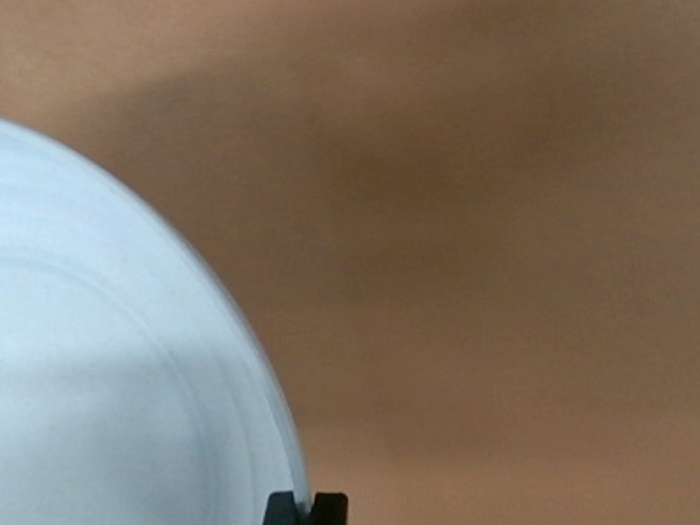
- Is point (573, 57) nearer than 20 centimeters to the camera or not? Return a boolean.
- False
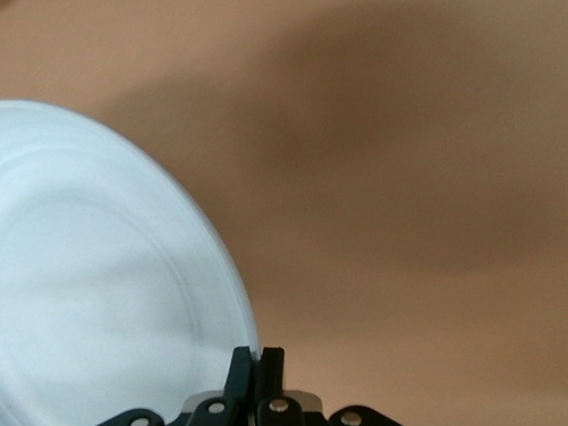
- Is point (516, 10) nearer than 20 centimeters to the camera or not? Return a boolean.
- False
